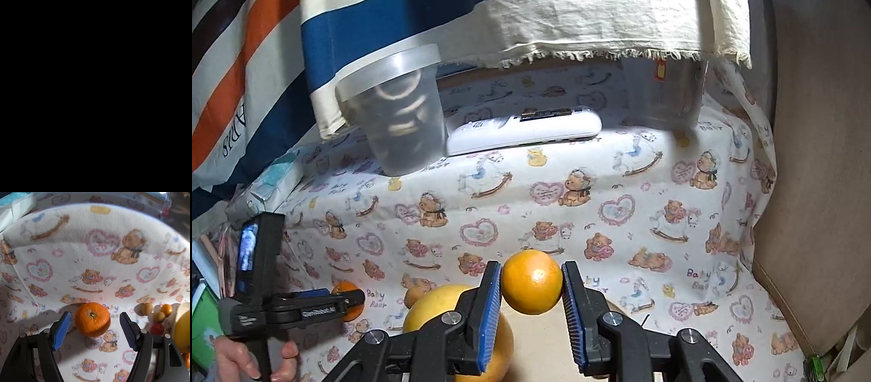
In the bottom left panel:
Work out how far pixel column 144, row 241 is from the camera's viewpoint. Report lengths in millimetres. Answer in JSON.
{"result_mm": 64}
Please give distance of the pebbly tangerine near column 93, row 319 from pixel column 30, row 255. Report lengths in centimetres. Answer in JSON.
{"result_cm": 10.3}
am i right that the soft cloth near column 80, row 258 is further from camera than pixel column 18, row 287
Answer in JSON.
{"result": false}
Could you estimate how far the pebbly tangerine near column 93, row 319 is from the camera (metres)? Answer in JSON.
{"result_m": 0.106}
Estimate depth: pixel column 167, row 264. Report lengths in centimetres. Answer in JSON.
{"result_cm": 8.2}
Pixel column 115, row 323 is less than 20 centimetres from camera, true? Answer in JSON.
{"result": true}
